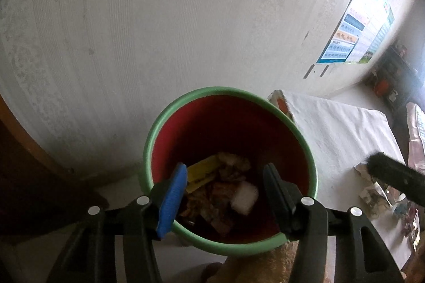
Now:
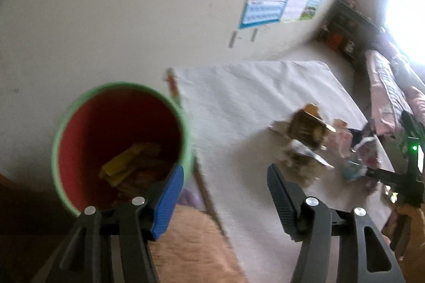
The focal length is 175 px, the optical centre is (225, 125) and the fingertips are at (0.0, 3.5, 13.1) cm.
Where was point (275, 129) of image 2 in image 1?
[359, 170]
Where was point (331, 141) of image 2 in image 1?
[391, 186]
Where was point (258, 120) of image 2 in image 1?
[348, 161]
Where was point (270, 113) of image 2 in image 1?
[354, 155]
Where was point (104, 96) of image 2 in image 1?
[220, 99]
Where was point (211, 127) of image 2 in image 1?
[320, 160]
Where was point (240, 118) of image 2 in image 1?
[337, 156]
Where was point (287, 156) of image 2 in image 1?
[368, 194]
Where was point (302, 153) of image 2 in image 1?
[379, 193]
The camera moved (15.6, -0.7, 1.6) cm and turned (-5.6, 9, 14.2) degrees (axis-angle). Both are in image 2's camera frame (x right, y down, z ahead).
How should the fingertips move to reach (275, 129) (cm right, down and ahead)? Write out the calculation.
Same point in image 1: (359, 170)
Lens distortion: too large to triangulate
Depth by eye ~ 31.0 cm
Right of the camera ~ 9.2 cm
Down from the camera ~ 0.8 cm
Offset = (right, down, depth) - fingertips = (9.2, 0.8, 31.0) - (0.0, 3.5, 13.1) = (9.2, -2.7, 17.9) cm
Would the fingertips close on that exact spot? no
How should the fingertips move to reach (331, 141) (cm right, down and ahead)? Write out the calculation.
Same point in image 1: (391, 186)
Lens distortion: too large to triangulate
Depth by eye ~ 30.0 cm
Right of the camera ~ 21.0 cm
Down from the camera ~ 3.2 cm
Offset = (right, down, depth) - fingertips = (21.0, 3.2, 30.0) - (0.0, 3.5, 13.1) = (21.0, -0.3, 16.9) cm
Would the fingertips close on that exact spot? no
